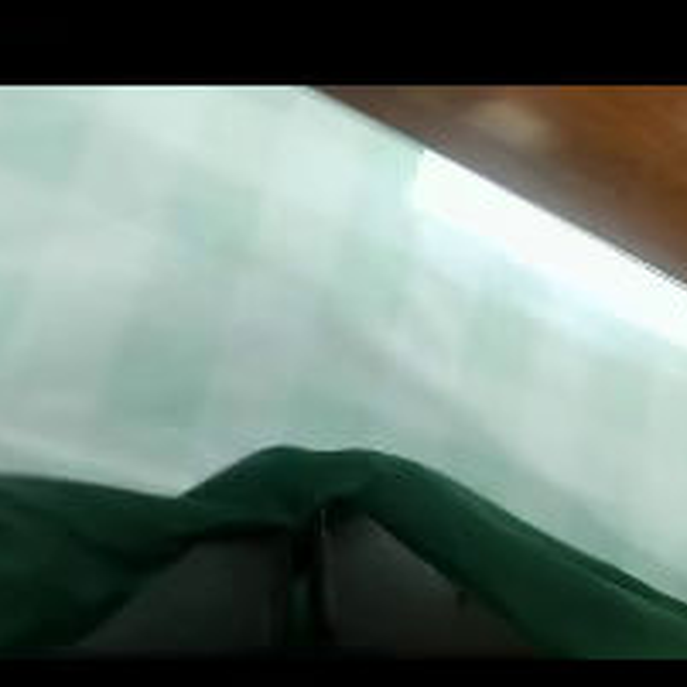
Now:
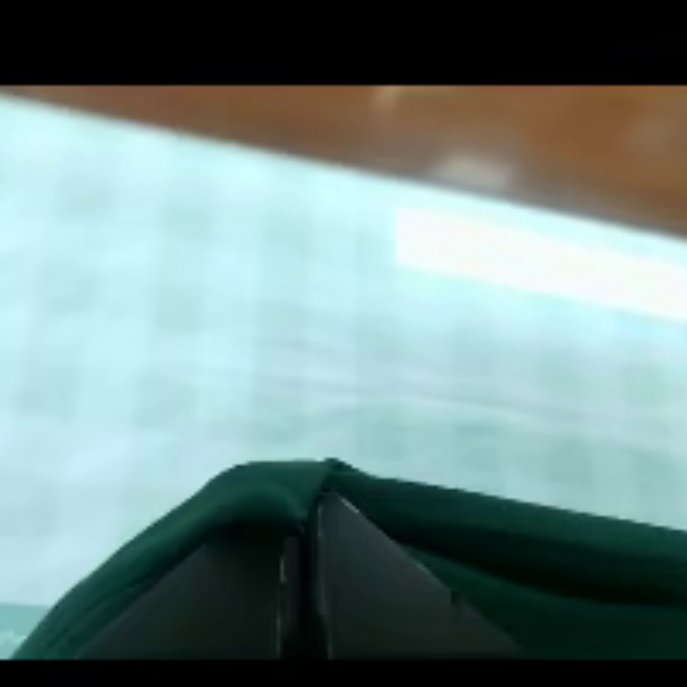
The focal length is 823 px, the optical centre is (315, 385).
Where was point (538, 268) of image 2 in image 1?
[686, 405]
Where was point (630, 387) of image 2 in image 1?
out of view
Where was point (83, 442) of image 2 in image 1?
out of view
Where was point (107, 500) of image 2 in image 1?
out of view
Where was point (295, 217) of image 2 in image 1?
[363, 244]
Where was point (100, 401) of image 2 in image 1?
out of view
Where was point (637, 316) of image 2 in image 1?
out of view
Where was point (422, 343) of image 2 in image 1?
[502, 500]
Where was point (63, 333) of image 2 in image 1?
out of view
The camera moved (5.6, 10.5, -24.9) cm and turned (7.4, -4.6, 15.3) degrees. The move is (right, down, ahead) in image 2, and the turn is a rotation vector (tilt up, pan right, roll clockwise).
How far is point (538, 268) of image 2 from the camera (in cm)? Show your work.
In image 1: (686, 405)
Lens distortion: small
With the camera's turn undone = (686, 405) rotated by (-7.4, 4.6, -15.3) degrees = (776, 401)
Shift in x = 776 - 538 = 238 px
Pixels from centre = 776 - 315 = 461 px
Depth = (focal length × move right - pixels from centre × move ahead) / shift = (823 × 5.6 - 461 × (-24.9)) / 238 = (4608.8 - (-11478.9)) / 238 = 16087.7 / 238 = 67.6 cm
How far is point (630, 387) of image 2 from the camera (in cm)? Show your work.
In image 1: out of view, so can't triangulate
Estimated depth ≈ 65.9 cm
